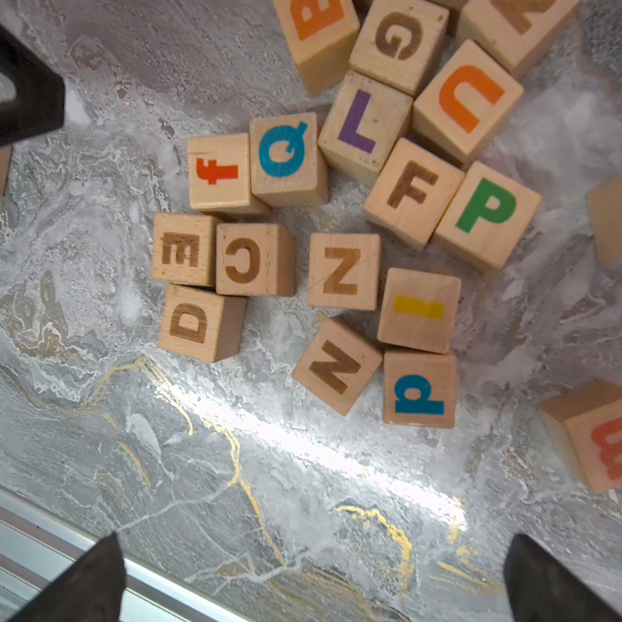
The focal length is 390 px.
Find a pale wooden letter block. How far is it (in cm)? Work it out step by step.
Location: (417, 184)
Edge pixels: (378, 176), (443, 212)
Apparent span = √((443 − 378)² + (212 − 176)²) = 74 px
True span ≈ 2.9 cm
Depth = focal length × true span / apparent span = 390 × 2.9 / 74 = 15.3 cm
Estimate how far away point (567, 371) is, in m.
0.177
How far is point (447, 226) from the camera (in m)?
0.155
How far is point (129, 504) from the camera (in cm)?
23.2
